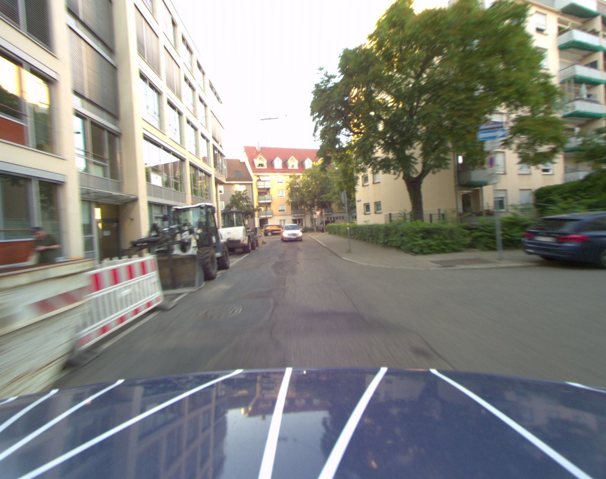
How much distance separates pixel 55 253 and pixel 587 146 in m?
24.4

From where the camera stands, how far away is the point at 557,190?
69.4 ft

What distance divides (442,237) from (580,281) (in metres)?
4.42

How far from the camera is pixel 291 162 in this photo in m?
59.0

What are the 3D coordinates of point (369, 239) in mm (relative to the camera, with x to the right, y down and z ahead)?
(4013, -52, 17247)

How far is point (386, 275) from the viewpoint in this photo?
28.8ft

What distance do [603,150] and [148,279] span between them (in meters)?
20.0

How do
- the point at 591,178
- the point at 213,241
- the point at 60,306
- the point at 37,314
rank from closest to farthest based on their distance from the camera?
the point at 37,314 → the point at 60,306 → the point at 213,241 → the point at 591,178

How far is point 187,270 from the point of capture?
739cm

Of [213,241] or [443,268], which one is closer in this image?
[443,268]

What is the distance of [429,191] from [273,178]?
38102mm

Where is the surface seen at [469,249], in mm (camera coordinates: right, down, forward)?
(6911, 387, 12107)

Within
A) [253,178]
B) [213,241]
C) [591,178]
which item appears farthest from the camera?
[253,178]

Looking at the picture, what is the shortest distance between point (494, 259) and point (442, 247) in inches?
67.1

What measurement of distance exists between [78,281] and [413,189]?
17.2 meters

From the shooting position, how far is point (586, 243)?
737cm

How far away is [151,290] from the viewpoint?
17.2ft

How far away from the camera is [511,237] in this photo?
11.0 meters

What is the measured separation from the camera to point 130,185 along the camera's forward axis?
12.8 m

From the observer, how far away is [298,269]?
10720 mm

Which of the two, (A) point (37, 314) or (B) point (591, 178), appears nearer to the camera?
(A) point (37, 314)

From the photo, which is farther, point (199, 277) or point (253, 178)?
point (253, 178)

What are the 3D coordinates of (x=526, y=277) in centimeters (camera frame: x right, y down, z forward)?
(576, 97, 761)
